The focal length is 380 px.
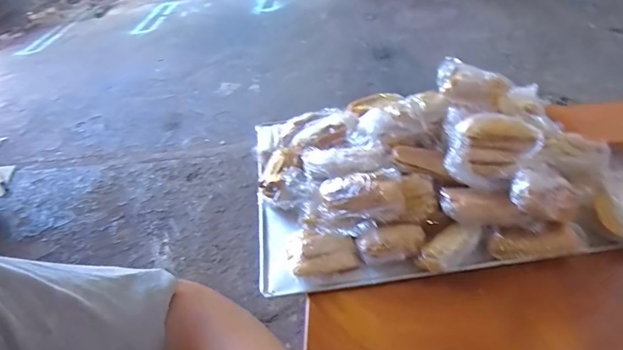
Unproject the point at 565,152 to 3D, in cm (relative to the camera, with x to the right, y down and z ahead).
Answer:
(28.7, -2.6, 43.1)

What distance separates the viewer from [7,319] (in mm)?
197

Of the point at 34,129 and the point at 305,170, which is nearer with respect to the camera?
the point at 305,170

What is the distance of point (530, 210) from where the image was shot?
38.2 centimetres

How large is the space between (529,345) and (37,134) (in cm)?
278.0

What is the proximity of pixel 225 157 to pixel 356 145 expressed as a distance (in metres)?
1.368

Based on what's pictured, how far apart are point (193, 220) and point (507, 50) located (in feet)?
6.455

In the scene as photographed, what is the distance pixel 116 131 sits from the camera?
2225 millimetres

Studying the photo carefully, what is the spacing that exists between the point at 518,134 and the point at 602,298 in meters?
0.181

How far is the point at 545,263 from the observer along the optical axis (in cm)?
41.2

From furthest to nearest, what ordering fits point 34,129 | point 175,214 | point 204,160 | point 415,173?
point 34,129
point 204,160
point 175,214
point 415,173

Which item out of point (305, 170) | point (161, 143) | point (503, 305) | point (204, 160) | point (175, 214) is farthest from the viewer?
point (161, 143)

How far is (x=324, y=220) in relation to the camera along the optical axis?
1.426ft

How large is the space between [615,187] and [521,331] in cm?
20.0

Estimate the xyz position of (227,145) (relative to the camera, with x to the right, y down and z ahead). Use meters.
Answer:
(-0.419, -0.147, 1.900)

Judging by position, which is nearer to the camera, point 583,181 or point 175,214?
point 583,181

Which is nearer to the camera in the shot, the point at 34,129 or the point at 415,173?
the point at 415,173

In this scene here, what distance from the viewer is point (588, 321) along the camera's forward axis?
36.0cm

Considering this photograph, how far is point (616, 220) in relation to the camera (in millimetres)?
404

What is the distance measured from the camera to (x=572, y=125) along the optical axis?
560mm

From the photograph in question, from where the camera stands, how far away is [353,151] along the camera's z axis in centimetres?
45.6

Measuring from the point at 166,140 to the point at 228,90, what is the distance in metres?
0.541

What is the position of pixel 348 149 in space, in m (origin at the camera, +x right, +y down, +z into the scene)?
(0.045, -0.031, 0.459)
